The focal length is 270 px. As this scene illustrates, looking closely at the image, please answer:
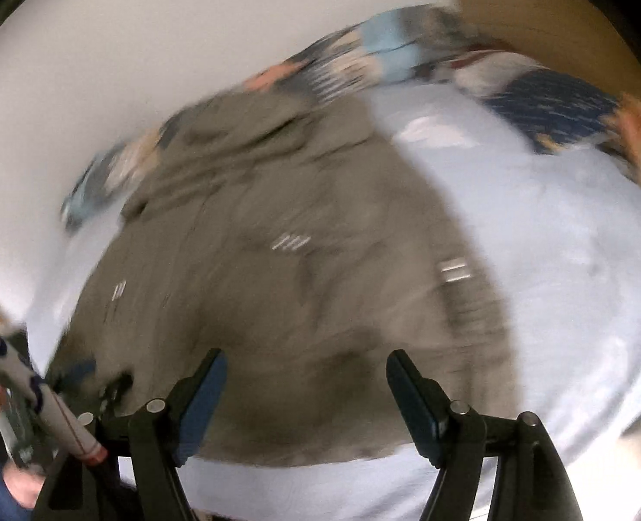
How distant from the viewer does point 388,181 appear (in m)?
0.229

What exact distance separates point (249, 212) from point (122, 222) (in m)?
0.322

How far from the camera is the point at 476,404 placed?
105 millimetres

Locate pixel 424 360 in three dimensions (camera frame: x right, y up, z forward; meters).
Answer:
(0.056, -0.052, 0.127)

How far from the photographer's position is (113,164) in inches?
29.51

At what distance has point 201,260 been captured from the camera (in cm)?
23.0

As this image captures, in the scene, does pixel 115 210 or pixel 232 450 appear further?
pixel 115 210

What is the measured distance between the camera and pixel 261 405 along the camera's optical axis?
0.135 meters

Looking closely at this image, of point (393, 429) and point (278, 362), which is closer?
point (393, 429)

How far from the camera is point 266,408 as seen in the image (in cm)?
13.3

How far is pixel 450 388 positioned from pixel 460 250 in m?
0.091

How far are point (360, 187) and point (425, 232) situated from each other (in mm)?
83

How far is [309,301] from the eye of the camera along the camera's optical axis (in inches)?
6.69

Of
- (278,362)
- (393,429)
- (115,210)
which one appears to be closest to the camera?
(393,429)

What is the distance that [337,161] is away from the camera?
292 mm

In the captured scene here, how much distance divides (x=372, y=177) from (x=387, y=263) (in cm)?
10.7

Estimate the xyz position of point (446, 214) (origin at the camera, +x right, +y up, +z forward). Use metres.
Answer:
(0.096, 0.036, 0.185)

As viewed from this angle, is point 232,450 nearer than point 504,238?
Yes

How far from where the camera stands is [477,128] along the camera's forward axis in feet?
1.165

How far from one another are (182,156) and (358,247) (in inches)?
13.28

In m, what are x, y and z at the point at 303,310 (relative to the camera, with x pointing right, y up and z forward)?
(-0.011, -0.032, 0.167)

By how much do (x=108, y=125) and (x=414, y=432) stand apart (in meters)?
1.691

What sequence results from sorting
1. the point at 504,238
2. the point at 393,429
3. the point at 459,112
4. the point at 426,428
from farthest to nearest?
the point at 459,112
the point at 504,238
the point at 393,429
the point at 426,428
